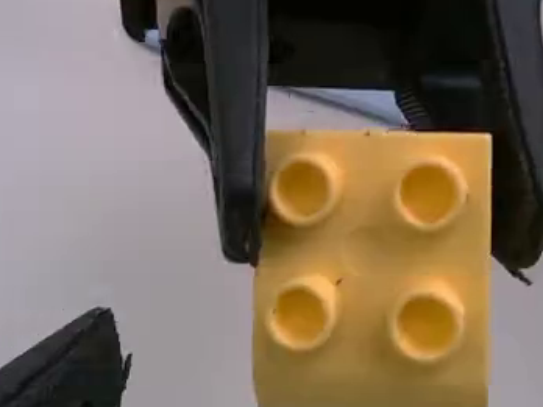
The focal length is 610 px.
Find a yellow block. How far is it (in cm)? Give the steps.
Pixel: (372, 275)
Endpoints: (254, 288), (487, 293)
Size in the image = sqrt((487 - 254)^2 + (293 - 288)^2) = 233 px
True size: about 3.0 cm
Distance = focal length * true size / size in the image = 610 * 3.0 / 233 = 7.9 cm
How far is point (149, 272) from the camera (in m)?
0.366
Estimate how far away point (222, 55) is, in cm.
8.3
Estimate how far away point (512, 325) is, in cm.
41.6
